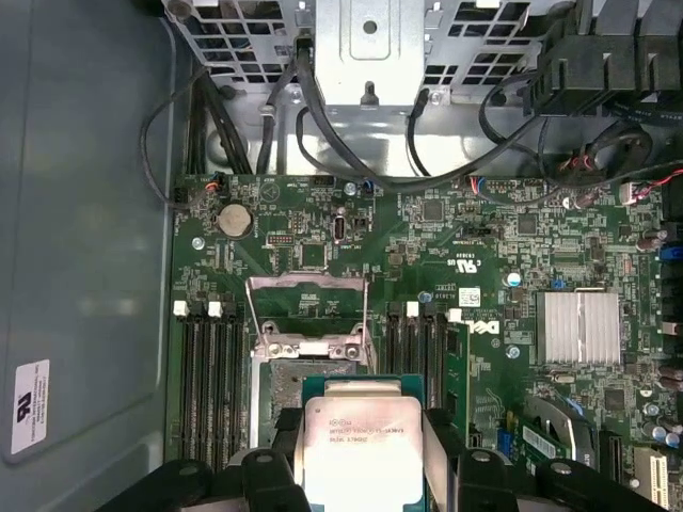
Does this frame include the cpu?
yes

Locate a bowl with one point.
I don't see a bowl.

